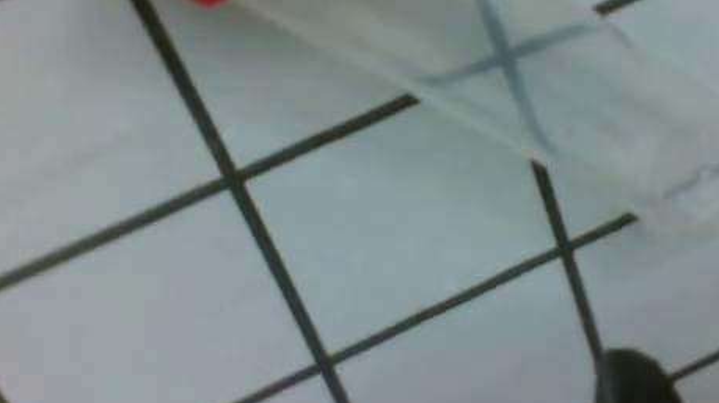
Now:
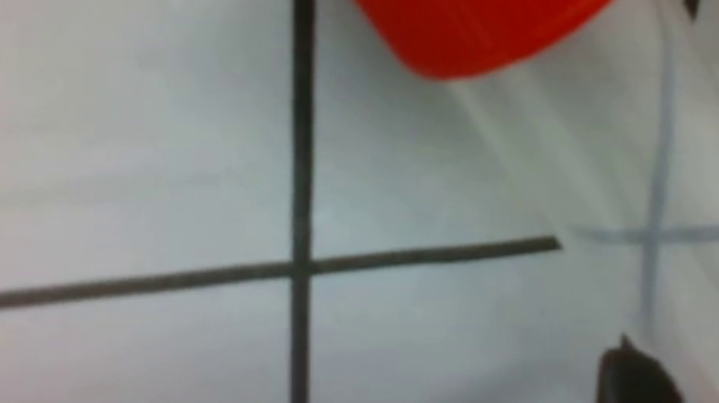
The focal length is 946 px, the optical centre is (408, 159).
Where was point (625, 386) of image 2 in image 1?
on the gripper
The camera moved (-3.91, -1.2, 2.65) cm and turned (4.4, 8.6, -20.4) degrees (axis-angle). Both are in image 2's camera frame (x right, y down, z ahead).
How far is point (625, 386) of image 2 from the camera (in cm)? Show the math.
In image 1: it moves with the camera, so can't triangulate
Depth by eye ≈ 10.2 cm
